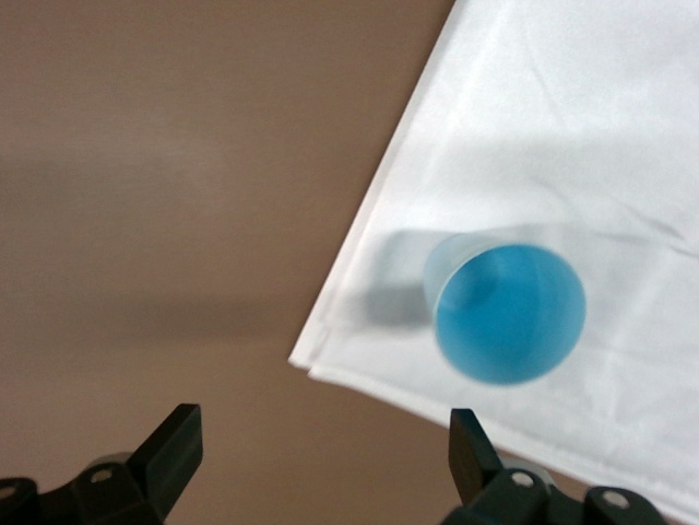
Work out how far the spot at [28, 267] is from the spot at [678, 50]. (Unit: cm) 43.8
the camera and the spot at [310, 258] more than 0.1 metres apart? yes
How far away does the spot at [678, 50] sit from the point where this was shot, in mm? 259
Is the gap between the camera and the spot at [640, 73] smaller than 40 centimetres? yes
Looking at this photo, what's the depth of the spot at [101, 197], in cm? 27.1
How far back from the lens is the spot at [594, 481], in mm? 323
